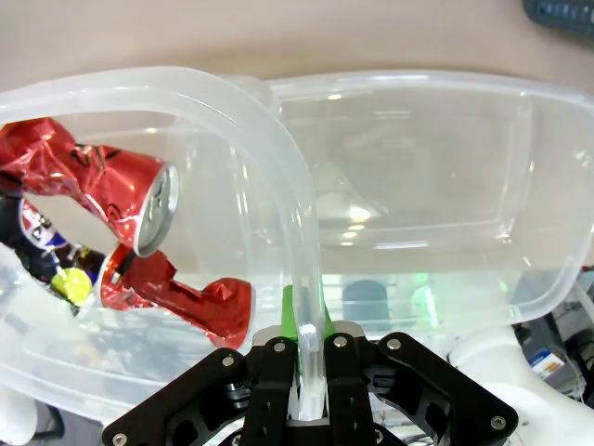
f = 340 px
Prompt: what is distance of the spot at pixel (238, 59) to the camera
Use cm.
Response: 25.6 centimeters

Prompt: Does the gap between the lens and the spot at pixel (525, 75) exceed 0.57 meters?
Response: no

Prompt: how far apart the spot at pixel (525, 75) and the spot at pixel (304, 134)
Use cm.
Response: 21.7 centimeters

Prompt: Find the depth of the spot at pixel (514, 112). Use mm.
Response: 256 millimeters

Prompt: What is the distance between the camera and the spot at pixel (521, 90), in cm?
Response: 24.4 centimeters

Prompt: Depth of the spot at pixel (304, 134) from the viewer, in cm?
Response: 28.8 centimeters

